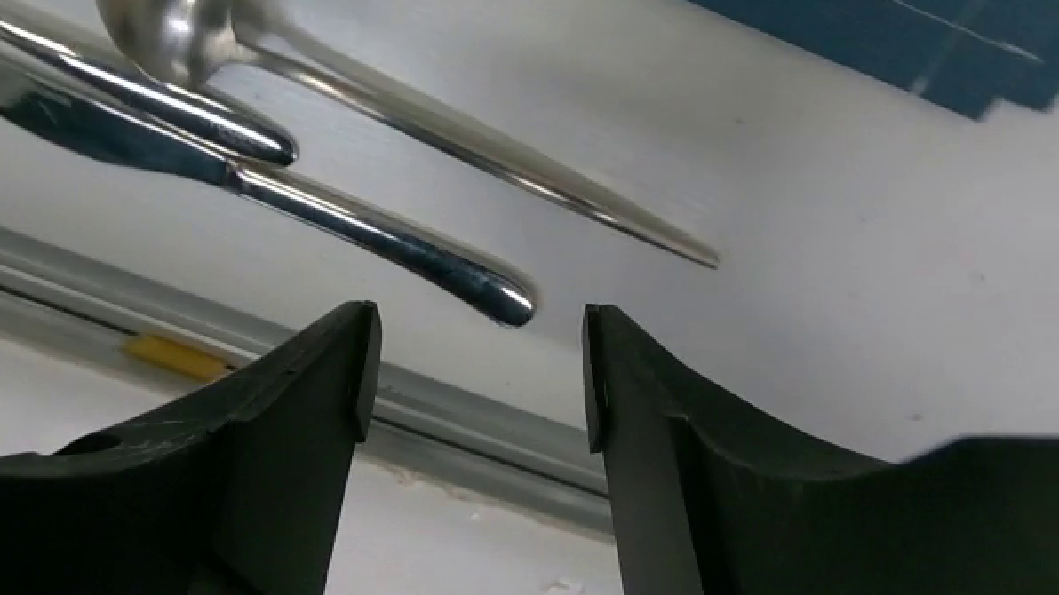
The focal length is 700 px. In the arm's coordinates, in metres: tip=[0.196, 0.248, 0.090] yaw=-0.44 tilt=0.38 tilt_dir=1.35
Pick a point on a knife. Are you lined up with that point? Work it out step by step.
Knife: at (61, 111)
Where the gripper would land: (512, 169)
Error right in the image ≈ -0.145 m
Error up in the image ≈ 0.016 m
Image right, in the arm's axes = (cos(yaw), sin(yaw)) = (cos(-0.44), sin(-0.44)) = (0.905, -0.426)
Image up, in the arm's axes = (-sin(yaw), cos(yaw)) = (0.426, 0.905)
Move = error right · image right + error up · image up = -0.145 · (0.905, -0.426) + 0.016 · (0.426, 0.905) = (-0.124, 0.076) m
New position = tip + move = (0.196, 0.248) + (-0.124, 0.076) = (0.072, 0.324) m
Distance to move = √((-0.124)² + 0.076²) = 0.145 m
Lined up (within 0.02 m)? 0.145 ≥ 0.02, so no
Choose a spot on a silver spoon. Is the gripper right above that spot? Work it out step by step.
Silver spoon: at (167, 0)
Where the gripper would land: (512, 169)
Error right in the image ≈ -0.100 m
Error up in the image ≈ 0.051 m
Image right, in the arm's axes = (cos(yaw), sin(yaw)) = (cos(-0.44), sin(-0.44)) = (0.905, -0.426)
Image up, in the arm's axes = (-sin(yaw), cos(yaw)) = (0.426, 0.905)
Move = error right · image right + error up · image up = -0.100 · (0.905, -0.426) + 0.051 · (0.426, 0.905) = (-0.069, 0.089) m
New position = tip + move = (0.196, 0.248) + (-0.069, 0.089) = (0.127, 0.337) m
Distance to move = √((-0.069)² + 0.089²) = 0.113 m
Lined up (within 0.02 m)? 0.113 ≥ 0.02, so no
